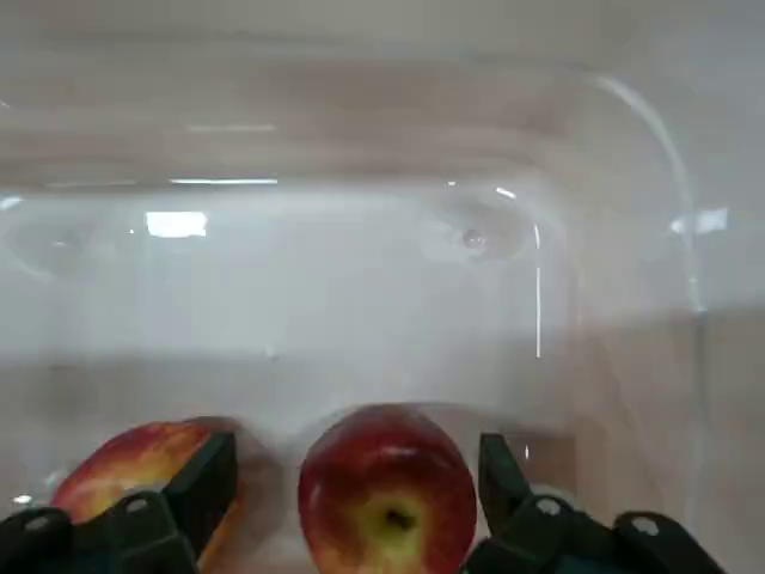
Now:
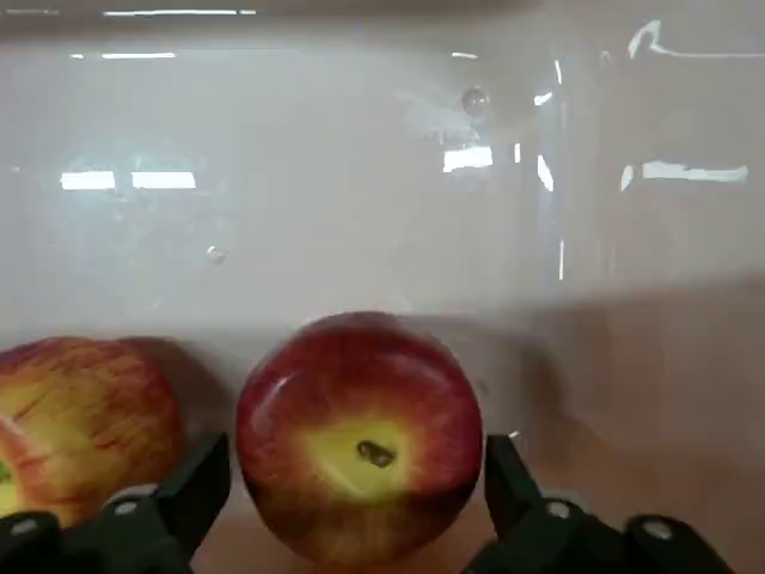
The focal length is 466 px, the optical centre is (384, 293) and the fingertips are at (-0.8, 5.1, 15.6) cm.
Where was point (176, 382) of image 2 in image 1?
[238, 453]
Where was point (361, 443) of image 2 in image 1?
[390, 515]
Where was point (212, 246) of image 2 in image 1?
[269, 350]
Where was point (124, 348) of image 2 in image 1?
[204, 430]
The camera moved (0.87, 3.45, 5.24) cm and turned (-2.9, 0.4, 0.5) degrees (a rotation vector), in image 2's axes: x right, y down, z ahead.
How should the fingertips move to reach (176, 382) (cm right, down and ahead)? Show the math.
Same point in image 1: (238, 453)
Lens distortion: small
Without the rotation = (238, 453) rotated by (2.9, -0.4, -0.5) degrees = (238, 429)
Shift in x = 238 - 176 = 62 px
Pixels from centre = 238 - 384 = -146 px
Depth = (focal length · move right - pixels from centre · move ahead) / shift = (466 · 0.87 - (-146) · 5.24) / 62 = (405.42 - (-765.04)) / 62 = 1170.46 / 62 = 18.9 cm
Right of the camera = (x - centre x) · depth / focal length = (176 - 384) · 18.9 / 466 = -8.4 cm
Down from the camera = (y - centre y) · depth / focal length = (382 - 293) · 18.9 / 466 = 3.6 cm
From the fingertips = (right, down, depth) - fingertips = (-8.4, 3.6, 18.9) - (-0.8, 5.1, 15.6) = (-7.6, -1.5, 3.3) cm
Would the fingertips close on that exact spot? no
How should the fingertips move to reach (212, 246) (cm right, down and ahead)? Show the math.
Same point in image 1: (269, 350)
Lens distortion: small
Without the rotation = (269, 350) rotated by (2.9, -0.4, -0.5) degrees = (267, 327)
Shift in y = 327 - 246 = 81 px
Pixels from centre = 327 - 293 = 34 px
Depth = (focal length · move down - pixels from centre · move ahead) / shift = (466 · 3.45 - 34 · 5.24) / 81 = (1607.7 - 178.16) / 81 = 1429.54 / 81 = 17.6 cm
Right of the camera = (x - centre x) · depth / focal length = (212 - 384) · 17.6 / 466 = -6.5 cm
Down from the camera = (y - centre y) · depth / focal length = (246 - 293) · 17.6 / 466 = -1.8 cm
From the fingertips = (right, down, depth) - fingertips = (-6.5, -1.8, 17.6) - (-0.8, 5.1, 15.6) = (-5.7, -6.9, 2.0) cm
Would the fingertips close on that exact spot? no
